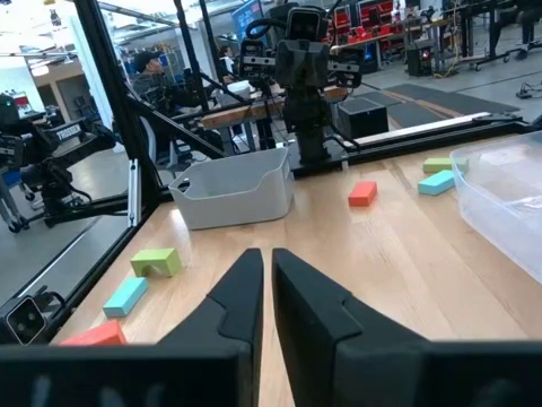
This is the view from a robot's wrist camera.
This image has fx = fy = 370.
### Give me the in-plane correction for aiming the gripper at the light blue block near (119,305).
Go 5.9 in to the left and 8.4 in down.

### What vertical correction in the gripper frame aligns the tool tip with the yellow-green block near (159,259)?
The up/down move of the end effector in its own frame that lines it up with the yellow-green block near (159,259) is 7.6 in down.

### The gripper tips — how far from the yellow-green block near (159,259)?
roughly 15.9 in

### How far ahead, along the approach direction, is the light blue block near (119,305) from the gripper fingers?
About 10.5 in along the axis.

